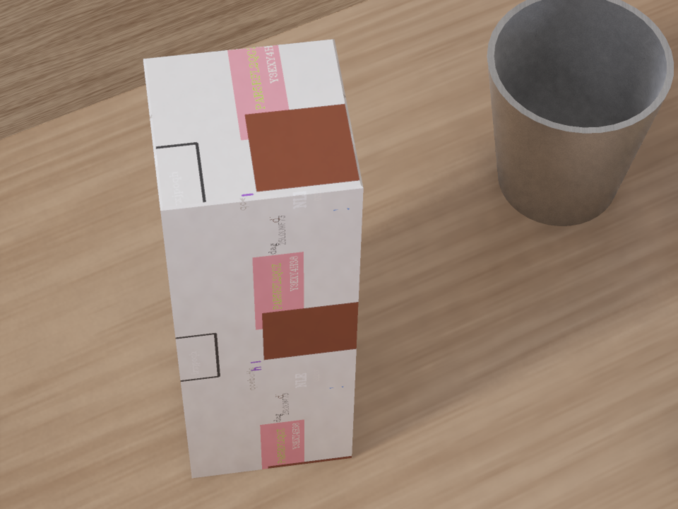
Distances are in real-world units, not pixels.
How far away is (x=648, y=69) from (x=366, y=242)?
0.478 ft

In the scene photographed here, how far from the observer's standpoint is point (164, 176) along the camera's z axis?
1.910ft

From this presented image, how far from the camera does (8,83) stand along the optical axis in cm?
197.5

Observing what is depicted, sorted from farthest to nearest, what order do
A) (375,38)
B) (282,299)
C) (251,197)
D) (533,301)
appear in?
(375,38)
(533,301)
(282,299)
(251,197)

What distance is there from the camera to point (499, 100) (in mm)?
748

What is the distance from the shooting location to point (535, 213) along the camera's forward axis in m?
0.801

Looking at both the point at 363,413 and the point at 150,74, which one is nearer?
the point at 150,74

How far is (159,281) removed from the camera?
0.786 meters

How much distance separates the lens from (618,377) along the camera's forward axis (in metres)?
0.762

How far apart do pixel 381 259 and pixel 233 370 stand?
148 mm

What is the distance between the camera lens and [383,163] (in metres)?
0.824

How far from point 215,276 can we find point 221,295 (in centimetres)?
1.3

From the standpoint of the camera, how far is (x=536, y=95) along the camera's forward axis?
0.813 m

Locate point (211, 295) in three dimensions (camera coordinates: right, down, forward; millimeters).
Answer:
(-44, 14, 621)

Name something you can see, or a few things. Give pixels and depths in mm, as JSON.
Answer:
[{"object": "cup", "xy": [573, 87], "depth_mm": 812}]

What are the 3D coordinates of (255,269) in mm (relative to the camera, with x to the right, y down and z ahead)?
(-29, 5, 611)

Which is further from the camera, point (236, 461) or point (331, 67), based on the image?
point (236, 461)

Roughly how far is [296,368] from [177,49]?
1374 mm
